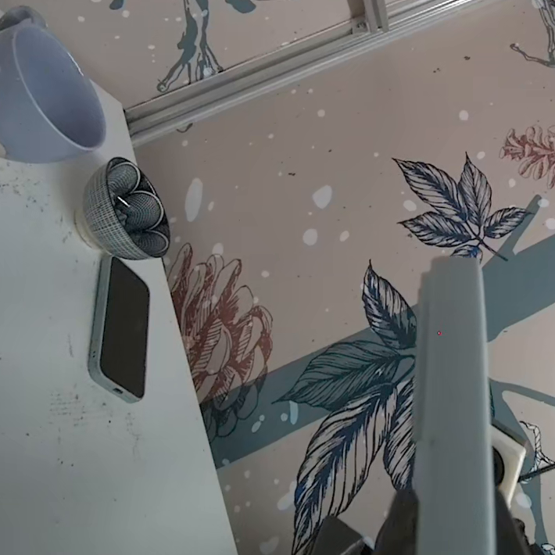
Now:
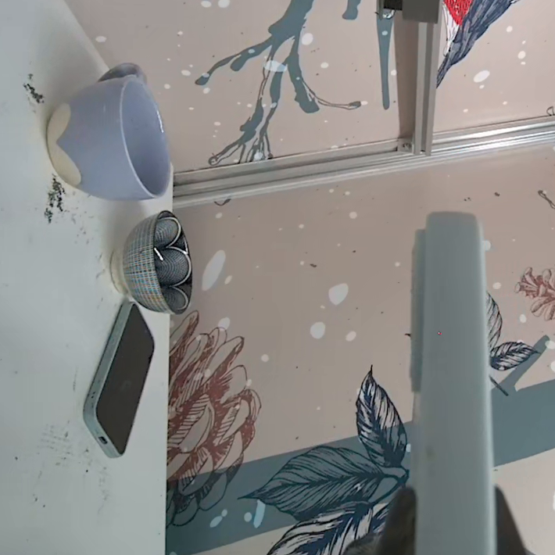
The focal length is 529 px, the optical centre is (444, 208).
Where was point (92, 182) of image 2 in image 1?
[19, 151]
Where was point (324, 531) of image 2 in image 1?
[356, 414]
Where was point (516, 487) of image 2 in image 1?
[526, 343]
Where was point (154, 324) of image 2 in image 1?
[142, 270]
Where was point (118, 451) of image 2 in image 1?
[137, 396]
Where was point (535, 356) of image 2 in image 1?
[529, 217]
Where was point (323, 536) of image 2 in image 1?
[356, 419]
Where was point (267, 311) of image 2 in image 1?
[257, 229]
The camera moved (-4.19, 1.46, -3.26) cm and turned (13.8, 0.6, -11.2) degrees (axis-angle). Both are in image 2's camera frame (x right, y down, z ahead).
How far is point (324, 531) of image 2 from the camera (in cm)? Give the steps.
Match in image 1: (356, 414)
Lens distortion: small, but non-square pixels can throw off triangulation
Depth by eye ≈ 68.3 cm
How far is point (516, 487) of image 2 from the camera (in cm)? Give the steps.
Match in image 1: (526, 343)
Lens distortion: small, but non-square pixels can throw off triangulation
Depth by eye ≈ 71.3 cm
